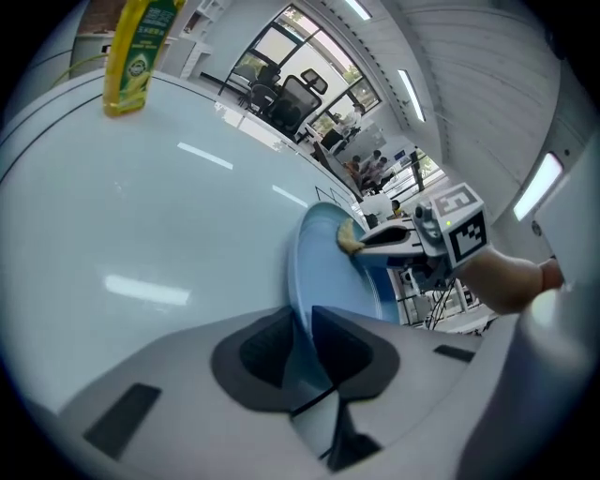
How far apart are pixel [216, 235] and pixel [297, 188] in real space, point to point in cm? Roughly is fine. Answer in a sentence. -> Taking depth into account, pixel [216, 235] and pixel [297, 188] are 17cm apart.
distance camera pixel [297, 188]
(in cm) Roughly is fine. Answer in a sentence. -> Pixel [297, 188] sits 23cm from the camera.
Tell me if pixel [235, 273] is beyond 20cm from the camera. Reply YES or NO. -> NO
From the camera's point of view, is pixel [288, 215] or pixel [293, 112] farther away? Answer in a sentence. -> Between pixel [293, 112] and pixel [288, 215], the object deeper in the scene is pixel [293, 112].
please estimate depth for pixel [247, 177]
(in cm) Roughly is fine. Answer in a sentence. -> From the lens, pixel [247, 177] is about 16cm away.
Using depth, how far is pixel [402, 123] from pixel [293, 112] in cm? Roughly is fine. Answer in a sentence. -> The distance from pixel [402, 123] to pixel [293, 112] is 420cm.
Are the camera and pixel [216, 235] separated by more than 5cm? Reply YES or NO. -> YES
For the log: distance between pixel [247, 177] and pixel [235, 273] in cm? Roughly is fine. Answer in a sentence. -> The estimated distance from pixel [235, 273] to pixel [247, 177] is 12cm.
